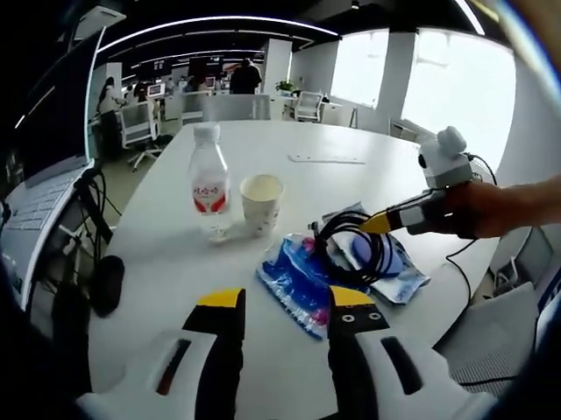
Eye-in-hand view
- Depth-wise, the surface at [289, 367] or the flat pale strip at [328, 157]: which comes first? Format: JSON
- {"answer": "surface at [289, 367]"}
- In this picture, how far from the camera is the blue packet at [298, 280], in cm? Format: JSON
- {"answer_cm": 22.6}
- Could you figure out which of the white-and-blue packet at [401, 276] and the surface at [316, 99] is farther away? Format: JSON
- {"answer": "surface at [316, 99]"}
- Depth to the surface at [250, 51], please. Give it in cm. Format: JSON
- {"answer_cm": 435.5}
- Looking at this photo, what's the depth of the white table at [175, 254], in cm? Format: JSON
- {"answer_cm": 24.5}
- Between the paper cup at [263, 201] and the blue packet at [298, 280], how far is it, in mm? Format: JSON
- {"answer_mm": 114}
